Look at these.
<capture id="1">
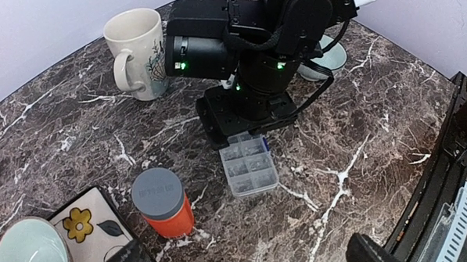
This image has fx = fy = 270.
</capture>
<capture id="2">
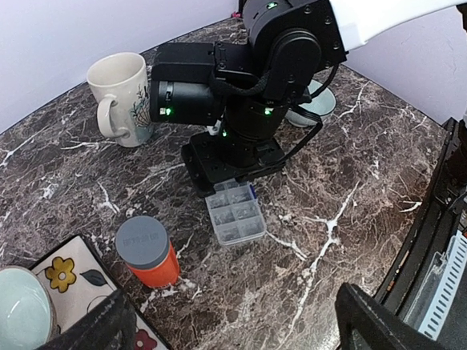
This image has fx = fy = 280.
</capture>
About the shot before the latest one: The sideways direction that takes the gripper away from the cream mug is right.
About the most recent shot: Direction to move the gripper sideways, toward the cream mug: left.
